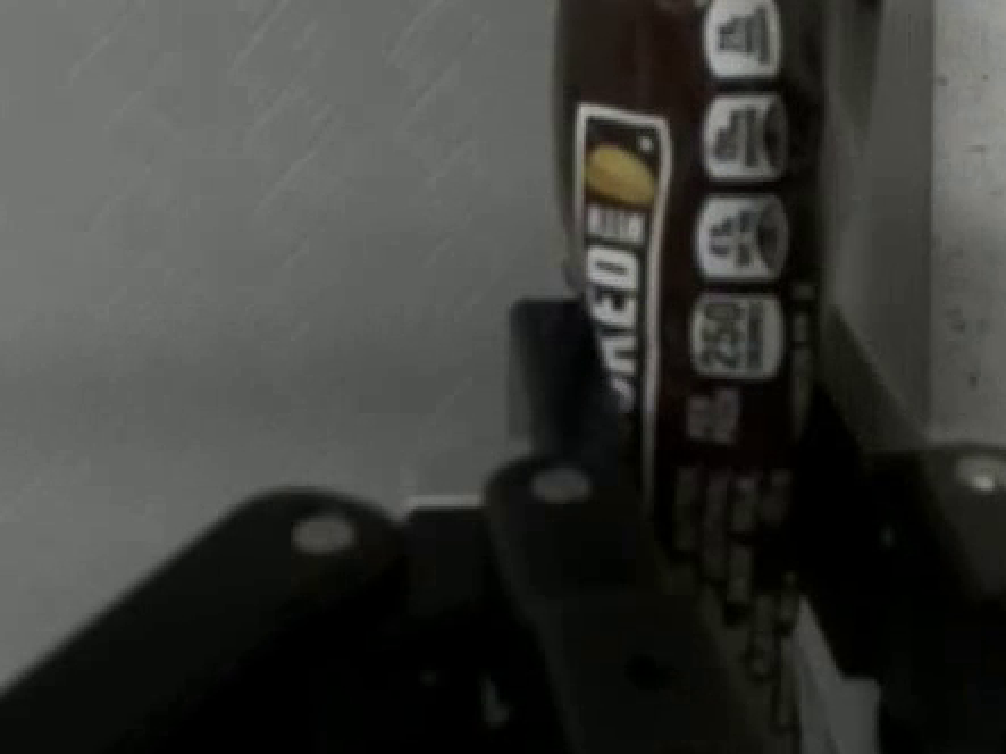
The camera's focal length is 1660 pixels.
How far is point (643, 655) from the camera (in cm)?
9.8
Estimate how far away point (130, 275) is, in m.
0.245
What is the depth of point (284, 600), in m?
0.112
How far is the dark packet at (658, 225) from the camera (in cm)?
13.3
